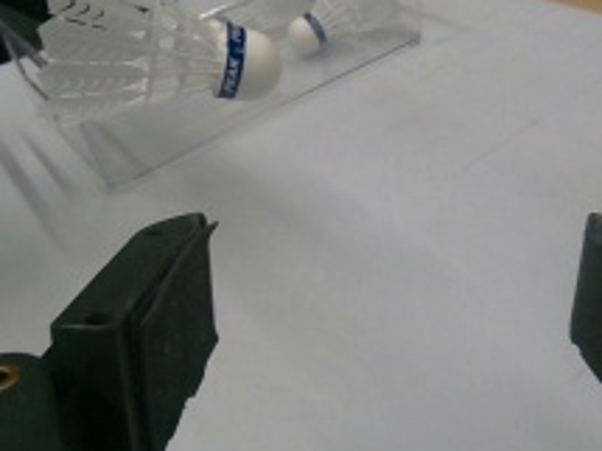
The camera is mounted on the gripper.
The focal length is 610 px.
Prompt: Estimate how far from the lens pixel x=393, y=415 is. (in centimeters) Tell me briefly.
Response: Pixel x=393, y=415 sits 22.0cm from the camera.

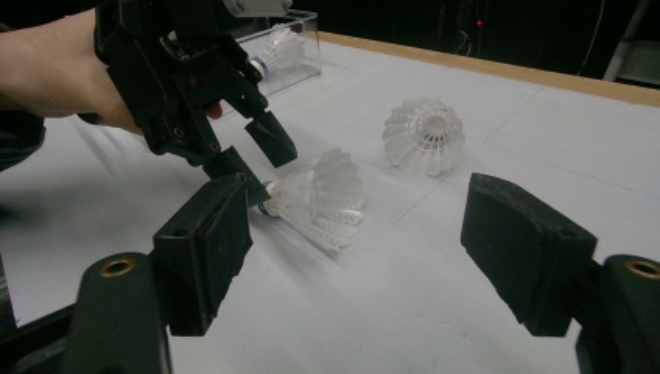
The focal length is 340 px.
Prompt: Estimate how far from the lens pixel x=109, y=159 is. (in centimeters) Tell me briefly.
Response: Pixel x=109, y=159 sits 34.2cm from the camera.

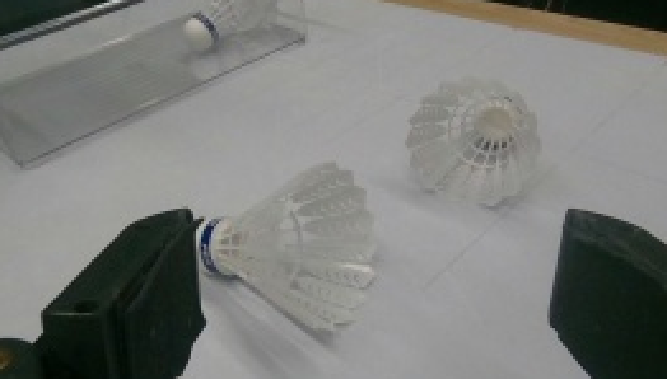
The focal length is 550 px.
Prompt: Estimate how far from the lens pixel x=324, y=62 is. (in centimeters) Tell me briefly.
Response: Pixel x=324, y=62 sits 43.5cm from the camera.

